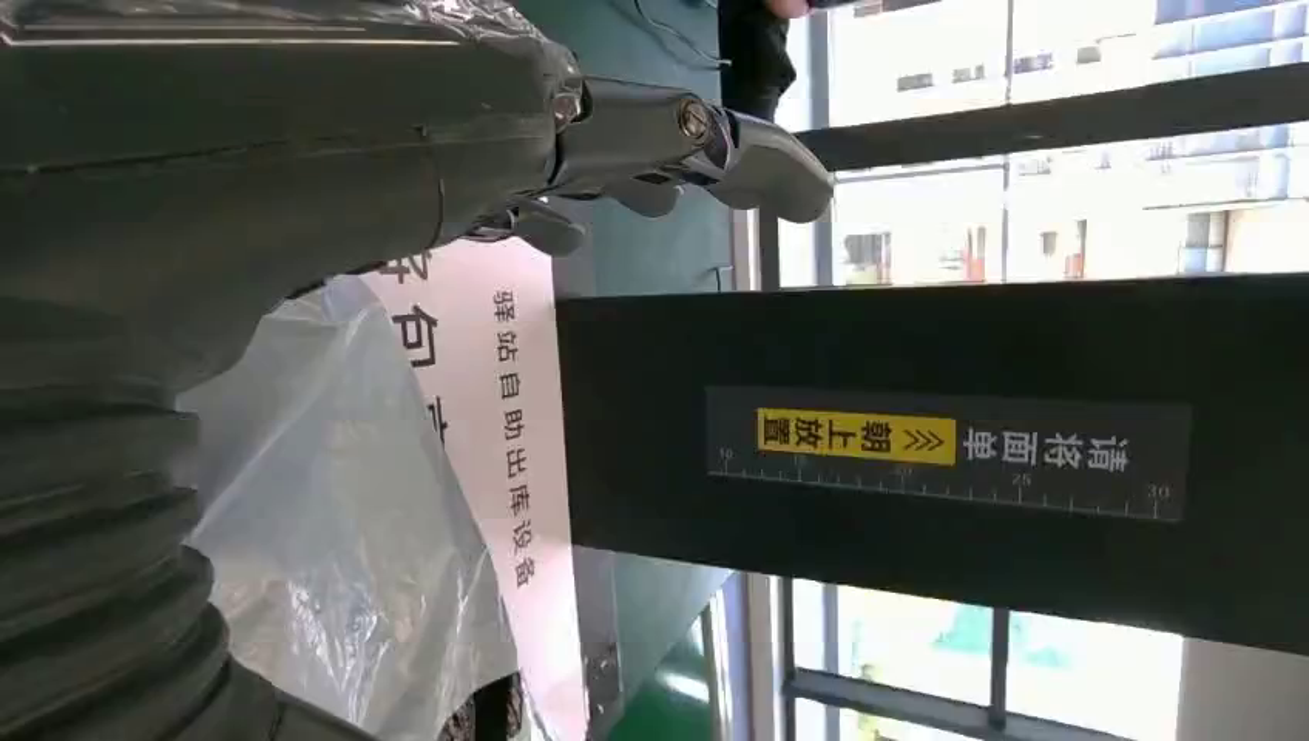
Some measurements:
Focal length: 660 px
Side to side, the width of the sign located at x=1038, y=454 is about 0.044 m.
